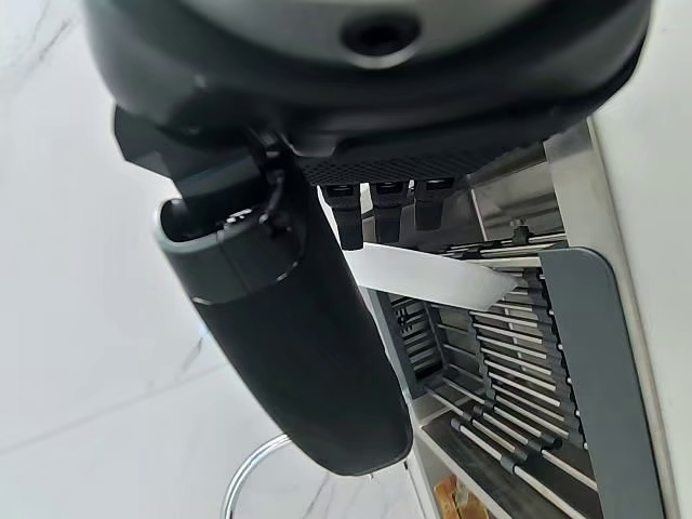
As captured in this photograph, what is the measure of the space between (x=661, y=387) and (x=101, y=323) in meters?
0.569

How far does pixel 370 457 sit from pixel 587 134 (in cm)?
13.3

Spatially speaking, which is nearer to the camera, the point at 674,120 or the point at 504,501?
the point at 674,120

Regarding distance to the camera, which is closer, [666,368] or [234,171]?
[234,171]

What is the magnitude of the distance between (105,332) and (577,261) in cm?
54.5

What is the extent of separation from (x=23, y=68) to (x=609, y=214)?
2.155ft

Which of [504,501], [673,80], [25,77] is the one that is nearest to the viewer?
[673,80]

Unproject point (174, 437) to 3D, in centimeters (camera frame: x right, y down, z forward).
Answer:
(-25.4, 24.9, 47.7)

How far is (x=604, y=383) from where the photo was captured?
0.156 m

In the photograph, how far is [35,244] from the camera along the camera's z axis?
1.403 feet

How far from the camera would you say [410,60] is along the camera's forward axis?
0.042 meters

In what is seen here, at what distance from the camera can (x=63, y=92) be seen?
1.425 ft

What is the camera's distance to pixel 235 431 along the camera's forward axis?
1.635ft

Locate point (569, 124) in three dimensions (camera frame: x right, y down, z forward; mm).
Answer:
(36, -23, 53)

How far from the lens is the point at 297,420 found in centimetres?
6.3

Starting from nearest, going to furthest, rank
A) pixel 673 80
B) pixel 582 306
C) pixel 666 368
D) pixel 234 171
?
pixel 234 171 < pixel 673 80 < pixel 666 368 < pixel 582 306

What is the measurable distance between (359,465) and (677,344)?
12.8cm

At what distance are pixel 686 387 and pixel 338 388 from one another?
143 millimetres

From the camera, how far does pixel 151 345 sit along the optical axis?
18.45 inches

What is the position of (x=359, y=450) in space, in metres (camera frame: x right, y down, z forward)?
(0.003, 0.038, 0.068)

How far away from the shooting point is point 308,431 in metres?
0.064

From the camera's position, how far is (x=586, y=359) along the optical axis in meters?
0.161
